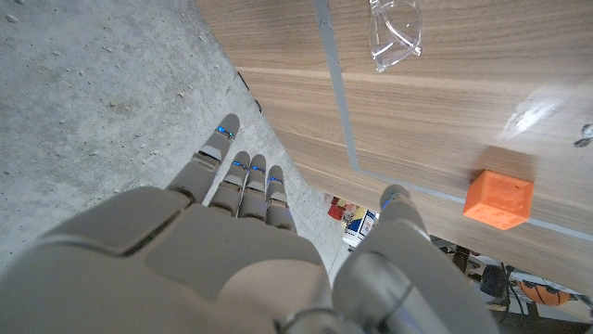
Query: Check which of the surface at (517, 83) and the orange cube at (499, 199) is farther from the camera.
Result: orange cube at (499, 199)
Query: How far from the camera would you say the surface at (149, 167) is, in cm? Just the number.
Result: 33.8
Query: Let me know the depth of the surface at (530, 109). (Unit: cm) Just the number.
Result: 21.4
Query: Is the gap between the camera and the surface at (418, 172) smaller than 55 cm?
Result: yes
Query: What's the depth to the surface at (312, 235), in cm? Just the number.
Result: 105.8
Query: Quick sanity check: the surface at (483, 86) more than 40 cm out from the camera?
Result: no
